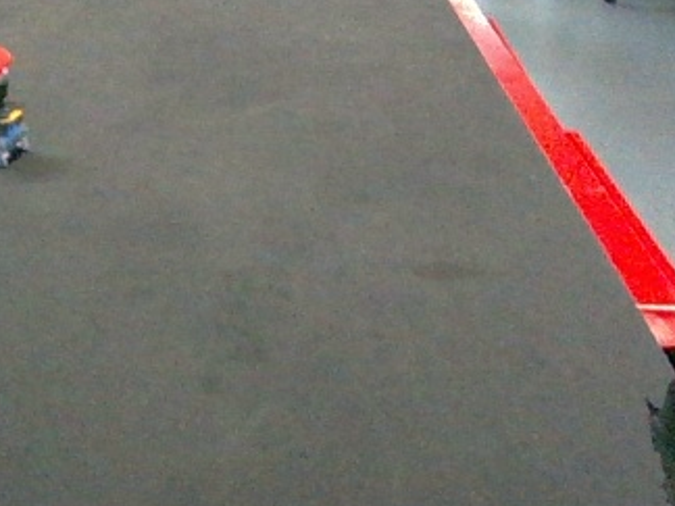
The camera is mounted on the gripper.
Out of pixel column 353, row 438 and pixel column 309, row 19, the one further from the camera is pixel column 309, row 19.
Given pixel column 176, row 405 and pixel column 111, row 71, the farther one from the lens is pixel column 111, row 71.
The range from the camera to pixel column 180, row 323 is 44.4 centimetres.
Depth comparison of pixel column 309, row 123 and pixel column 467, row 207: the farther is pixel column 309, row 123.
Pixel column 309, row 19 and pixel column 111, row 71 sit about 24.4 centimetres from each other.
